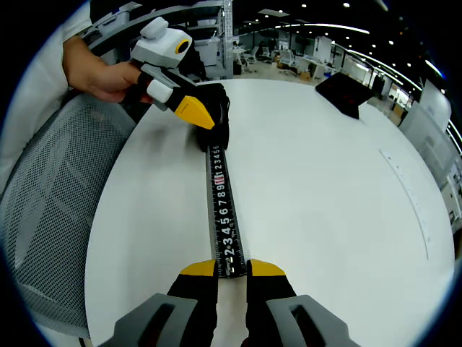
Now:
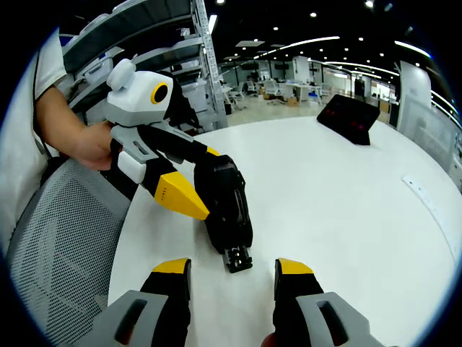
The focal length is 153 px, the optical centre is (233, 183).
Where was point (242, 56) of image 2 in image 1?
[263, 22]
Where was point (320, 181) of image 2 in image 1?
[298, 126]
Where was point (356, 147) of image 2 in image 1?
[345, 117]
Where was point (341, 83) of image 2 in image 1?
[360, 74]
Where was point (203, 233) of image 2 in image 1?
[192, 142]
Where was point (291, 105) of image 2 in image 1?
[304, 79]
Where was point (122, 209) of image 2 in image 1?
[127, 131]
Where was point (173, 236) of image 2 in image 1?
[168, 144]
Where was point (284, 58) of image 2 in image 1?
[306, 35]
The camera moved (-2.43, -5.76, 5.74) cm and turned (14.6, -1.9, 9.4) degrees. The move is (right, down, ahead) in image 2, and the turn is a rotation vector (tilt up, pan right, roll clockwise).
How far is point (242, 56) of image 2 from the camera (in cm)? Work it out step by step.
Same point in image 1: (263, 22)
Lens distortion: too large to triangulate
Depth ≈ 417.3 cm
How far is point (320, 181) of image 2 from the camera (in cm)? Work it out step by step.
Same point in image 1: (298, 126)
Lens distortion: too large to triangulate
Depth ≈ 22.4 cm
